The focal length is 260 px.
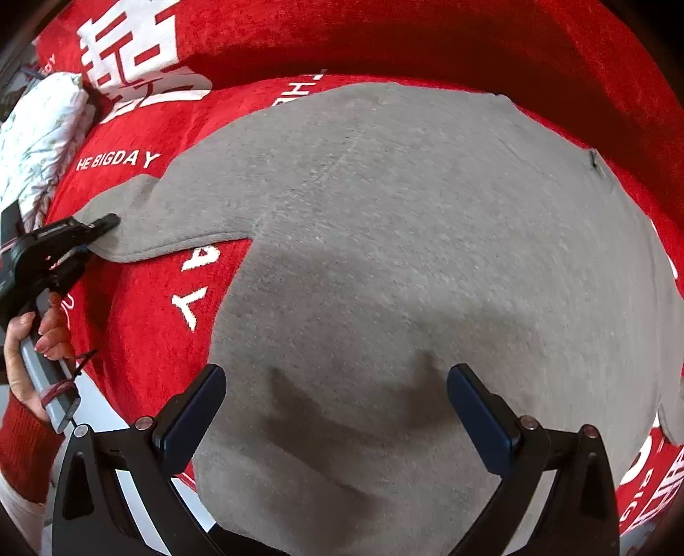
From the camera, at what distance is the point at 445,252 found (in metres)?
0.14

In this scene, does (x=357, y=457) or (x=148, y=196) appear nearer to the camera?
(x=357, y=457)

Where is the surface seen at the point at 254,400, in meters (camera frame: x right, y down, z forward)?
(-0.045, 0.061, 0.133)

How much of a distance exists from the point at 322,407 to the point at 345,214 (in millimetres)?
109

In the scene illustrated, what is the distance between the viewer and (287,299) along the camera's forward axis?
0.470ft

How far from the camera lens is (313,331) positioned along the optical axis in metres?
0.14

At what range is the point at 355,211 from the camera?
15.0 centimetres

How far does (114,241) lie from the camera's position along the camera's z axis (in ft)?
0.61

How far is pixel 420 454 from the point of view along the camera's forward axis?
118mm

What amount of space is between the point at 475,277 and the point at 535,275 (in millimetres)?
48

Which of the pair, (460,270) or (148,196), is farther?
(148,196)

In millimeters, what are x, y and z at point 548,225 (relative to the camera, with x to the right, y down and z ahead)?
(150, -46, 137)

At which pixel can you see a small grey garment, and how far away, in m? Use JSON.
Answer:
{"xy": [406, 256], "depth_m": 0.142}

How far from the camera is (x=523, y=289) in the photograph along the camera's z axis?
0.430 ft

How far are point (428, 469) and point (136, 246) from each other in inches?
10.54

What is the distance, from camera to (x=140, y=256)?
0.18 m

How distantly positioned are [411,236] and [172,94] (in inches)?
15.82

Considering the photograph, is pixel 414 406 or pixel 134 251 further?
pixel 134 251
